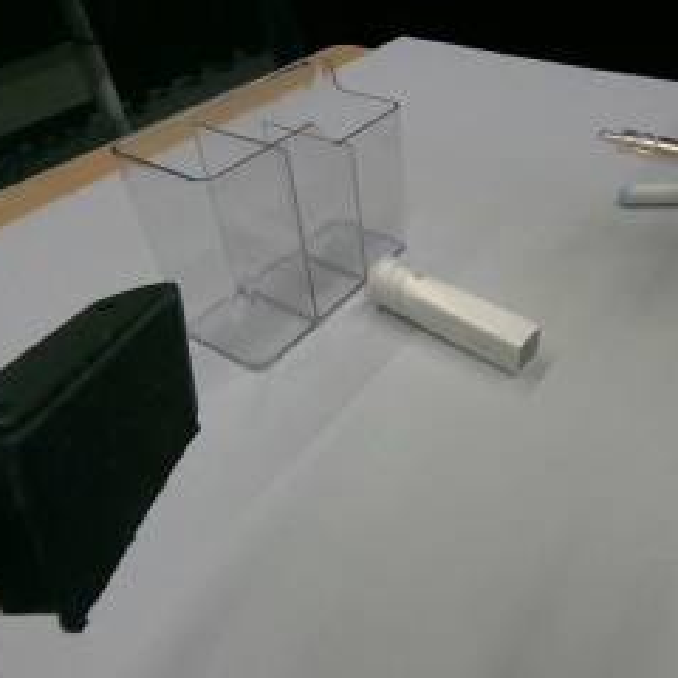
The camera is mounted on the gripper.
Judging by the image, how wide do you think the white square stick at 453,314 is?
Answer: Around 0.023 m.
